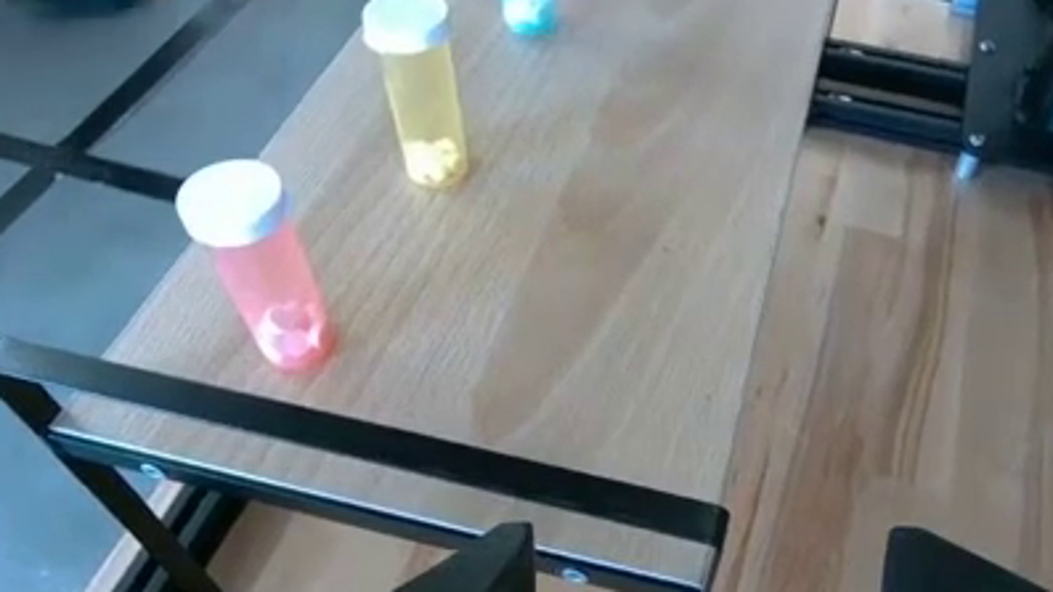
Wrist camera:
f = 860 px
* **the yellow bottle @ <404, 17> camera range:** 27.2 cm.
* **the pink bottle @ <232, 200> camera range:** 22.1 cm.
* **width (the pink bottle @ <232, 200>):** 2.3 cm.
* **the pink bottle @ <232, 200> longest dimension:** 6.6 cm.
